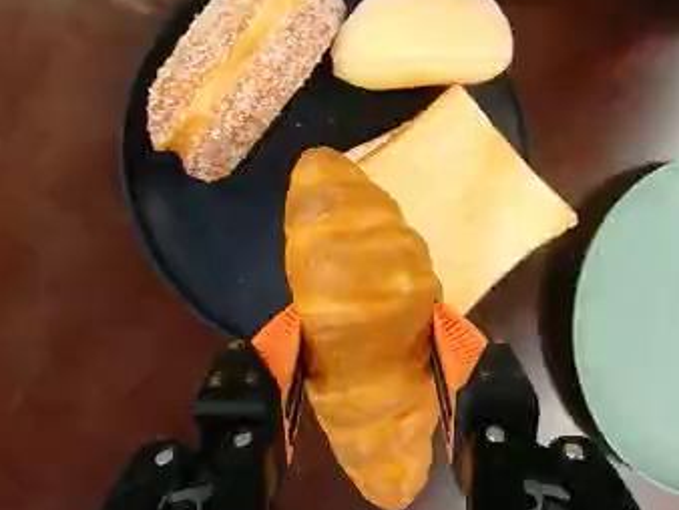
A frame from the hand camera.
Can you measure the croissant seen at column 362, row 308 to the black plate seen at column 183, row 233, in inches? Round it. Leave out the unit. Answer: 6
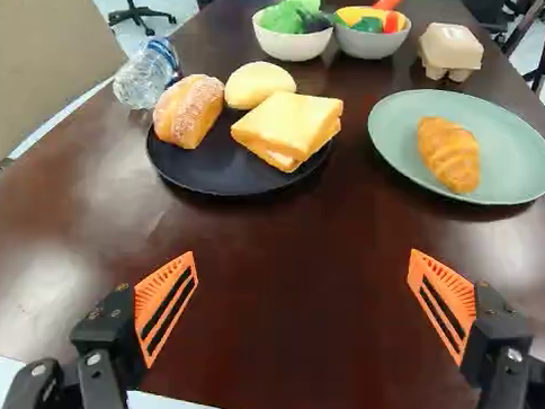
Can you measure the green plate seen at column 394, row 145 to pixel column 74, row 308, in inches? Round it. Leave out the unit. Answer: 16
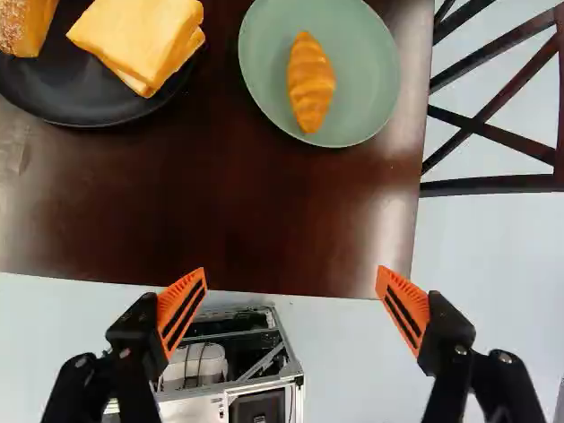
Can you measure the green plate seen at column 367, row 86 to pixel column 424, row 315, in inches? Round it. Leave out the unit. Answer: 14
